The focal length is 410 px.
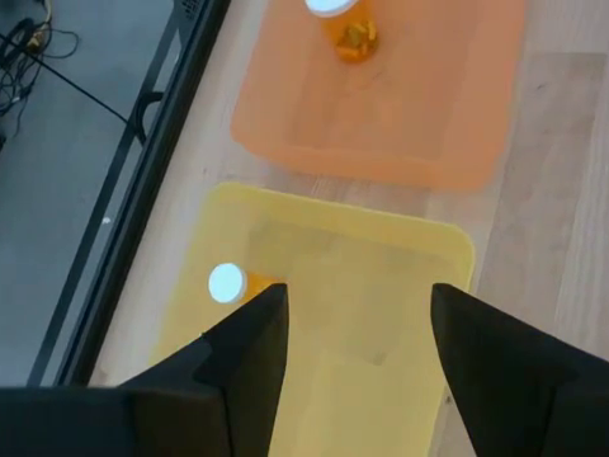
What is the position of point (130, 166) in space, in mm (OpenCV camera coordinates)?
(-689, -243, 1661)

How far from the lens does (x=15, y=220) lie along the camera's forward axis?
1863mm

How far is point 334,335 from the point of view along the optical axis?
297 mm

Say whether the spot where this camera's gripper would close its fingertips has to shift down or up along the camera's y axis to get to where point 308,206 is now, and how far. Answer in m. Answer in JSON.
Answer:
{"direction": "up", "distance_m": 0.035}

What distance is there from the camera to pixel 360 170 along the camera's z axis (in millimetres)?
293

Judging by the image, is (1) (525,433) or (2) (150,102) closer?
(1) (525,433)

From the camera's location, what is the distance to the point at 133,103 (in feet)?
5.741

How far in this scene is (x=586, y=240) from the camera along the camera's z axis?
9.78 inches

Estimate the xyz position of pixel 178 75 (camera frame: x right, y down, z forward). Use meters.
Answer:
(-0.124, -0.151, 0.413)

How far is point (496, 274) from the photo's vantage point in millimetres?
265

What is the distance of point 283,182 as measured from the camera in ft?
1.145

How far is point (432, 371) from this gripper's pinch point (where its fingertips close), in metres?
0.186

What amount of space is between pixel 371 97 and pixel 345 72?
36mm

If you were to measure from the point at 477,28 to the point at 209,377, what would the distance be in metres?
0.344

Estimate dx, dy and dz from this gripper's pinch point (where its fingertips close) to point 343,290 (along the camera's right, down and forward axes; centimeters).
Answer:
(1.3, 2.6, 19.5)

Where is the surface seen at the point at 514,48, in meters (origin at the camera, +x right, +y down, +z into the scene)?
(0.157, -0.134, 0.299)

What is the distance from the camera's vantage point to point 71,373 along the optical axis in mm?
365

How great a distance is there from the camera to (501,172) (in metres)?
0.280

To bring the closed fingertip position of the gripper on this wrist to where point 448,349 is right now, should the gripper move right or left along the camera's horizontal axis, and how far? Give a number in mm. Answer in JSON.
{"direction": "right", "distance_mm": 18}

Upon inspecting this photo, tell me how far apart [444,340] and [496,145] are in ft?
0.768

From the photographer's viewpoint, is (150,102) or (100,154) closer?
(150,102)

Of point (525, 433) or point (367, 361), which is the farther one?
point (367, 361)

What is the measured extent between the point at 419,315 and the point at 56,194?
190.9 centimetres

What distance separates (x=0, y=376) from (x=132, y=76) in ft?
4.332

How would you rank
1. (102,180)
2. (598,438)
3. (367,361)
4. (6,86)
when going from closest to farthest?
(598,438) < (367,361) < (102,180) < (6,86)

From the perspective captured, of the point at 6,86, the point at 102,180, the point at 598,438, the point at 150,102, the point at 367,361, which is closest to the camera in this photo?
the point at 598,438

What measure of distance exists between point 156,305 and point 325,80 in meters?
0.247
